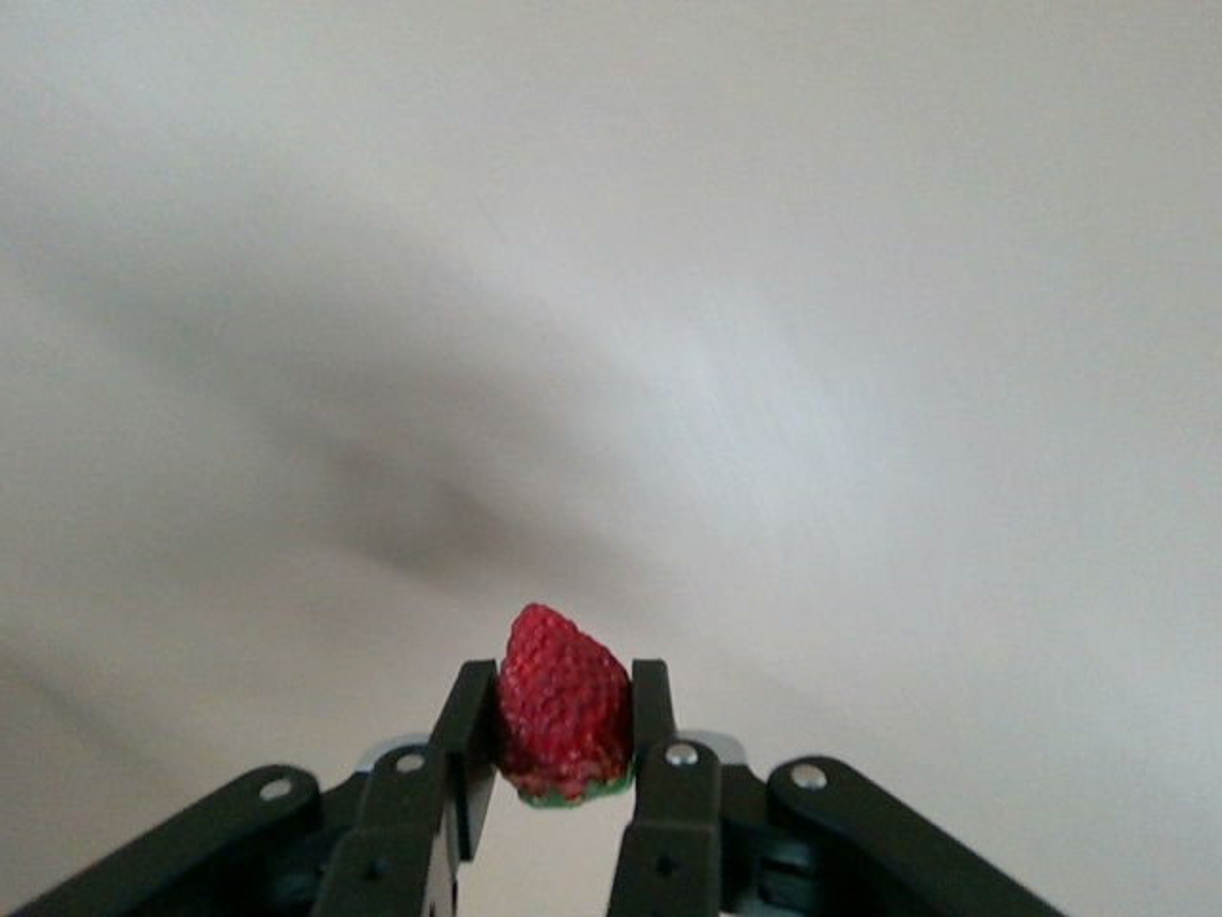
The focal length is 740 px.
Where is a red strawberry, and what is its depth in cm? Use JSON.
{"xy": [562, 686], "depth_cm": 13.6}
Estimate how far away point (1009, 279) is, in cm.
26.2
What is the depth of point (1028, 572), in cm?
27.2
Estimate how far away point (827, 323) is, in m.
0.26
